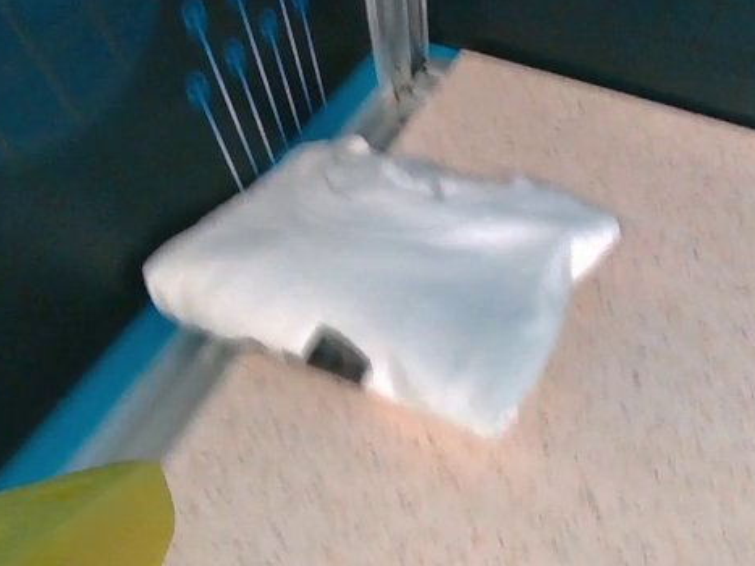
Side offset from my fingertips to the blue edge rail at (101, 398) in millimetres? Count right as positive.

-222

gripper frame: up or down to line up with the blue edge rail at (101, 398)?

down

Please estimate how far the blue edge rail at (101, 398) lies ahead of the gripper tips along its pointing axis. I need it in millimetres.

220

